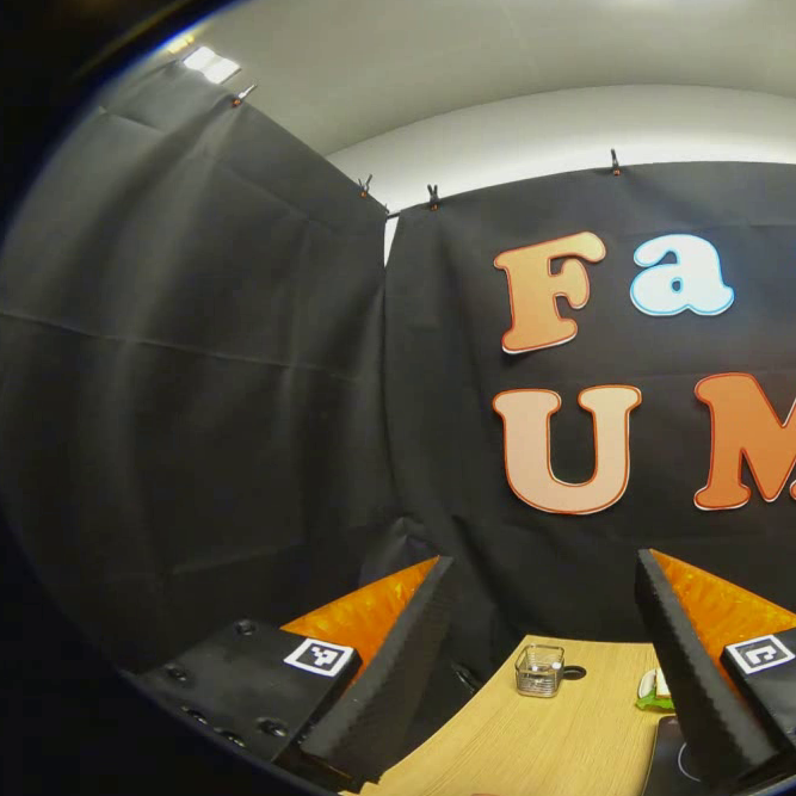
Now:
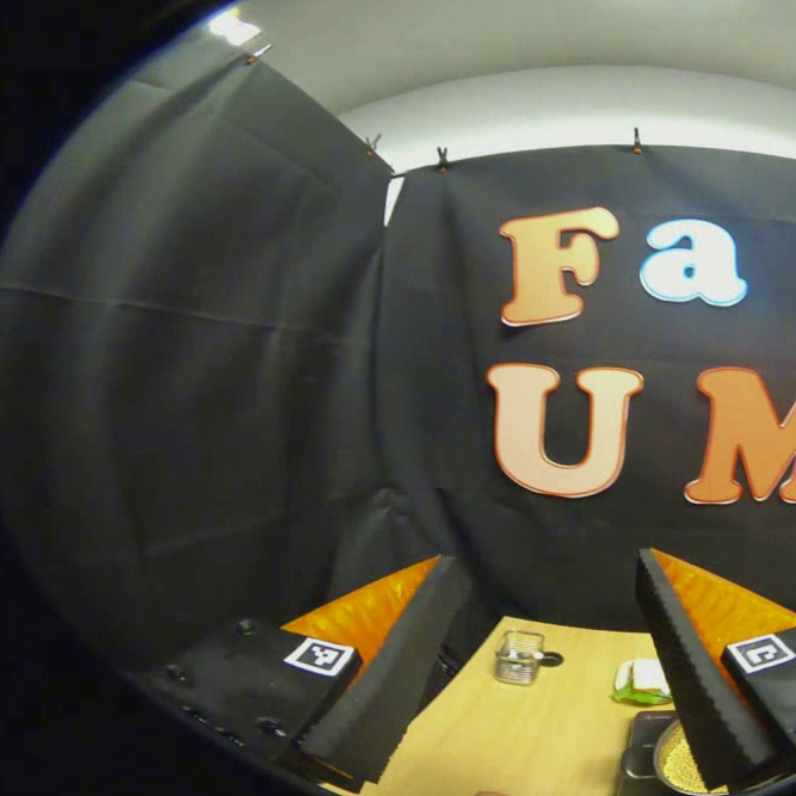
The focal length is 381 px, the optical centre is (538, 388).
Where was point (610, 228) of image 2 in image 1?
[597, 251]
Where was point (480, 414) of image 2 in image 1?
[489, 441]
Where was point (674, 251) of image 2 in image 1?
[661, 266]
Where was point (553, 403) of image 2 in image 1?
[557, 425]
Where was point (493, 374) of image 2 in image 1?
[498, 401]
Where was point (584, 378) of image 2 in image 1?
[585, 398]
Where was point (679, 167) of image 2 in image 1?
[658, 184]
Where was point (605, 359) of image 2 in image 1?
[604, 378]
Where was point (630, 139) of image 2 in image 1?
[609, 161]
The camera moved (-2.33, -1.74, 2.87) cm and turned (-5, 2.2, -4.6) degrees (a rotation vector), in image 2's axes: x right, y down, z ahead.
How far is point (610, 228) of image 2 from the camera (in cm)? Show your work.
In image 1: (597, 251)
Lens distortion: too large to triangulate
Estimated depth ≈ 74.9 cm
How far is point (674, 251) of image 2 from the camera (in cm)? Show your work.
In image 1: (661, 266)
Lens distortion: too large to triangulate
Estimated depth ≈ 70.3 cm
